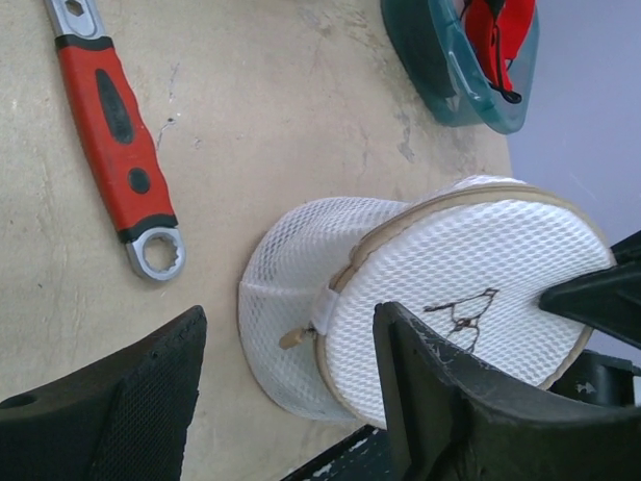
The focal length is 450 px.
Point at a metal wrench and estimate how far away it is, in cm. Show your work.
Pixel: (113, 132)
Edge pixels: (81, 139), (140, 117)
Size in the image = sqrt((140 - 81)**2 + (139 - 117)**2) = 63 px
Real size ~ 3.2 cm
Depth = focal length * real size / size in the image = 450 * 3.2 / 63 = 22.9 cm
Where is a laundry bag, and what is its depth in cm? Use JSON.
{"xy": [459, 254], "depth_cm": 20.9}
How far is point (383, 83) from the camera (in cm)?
47.5
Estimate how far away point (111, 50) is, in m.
0.24
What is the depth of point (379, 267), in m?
0.20
